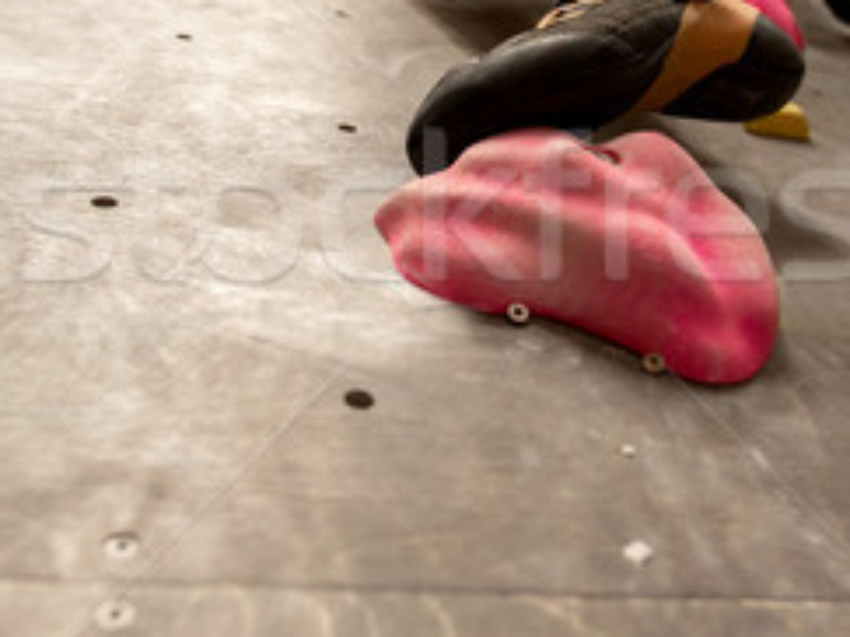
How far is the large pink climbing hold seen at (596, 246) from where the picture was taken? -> 74.2 centimeters from the camera.
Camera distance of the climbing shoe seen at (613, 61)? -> About 82.2 centimeters.
